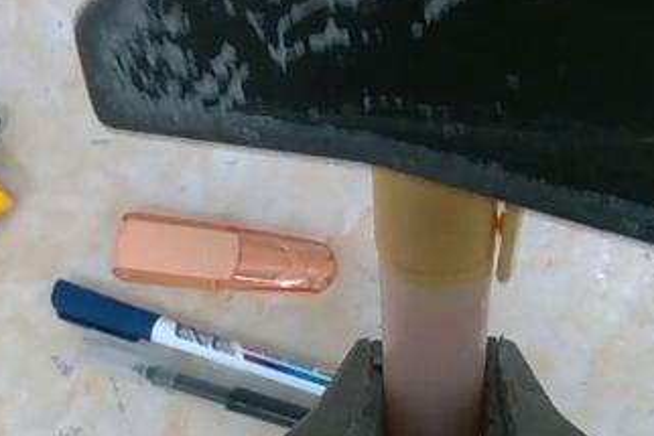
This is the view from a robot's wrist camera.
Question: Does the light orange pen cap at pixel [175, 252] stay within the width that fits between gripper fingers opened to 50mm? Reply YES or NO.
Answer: YES

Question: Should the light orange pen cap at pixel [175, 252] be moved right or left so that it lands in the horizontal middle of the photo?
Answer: right

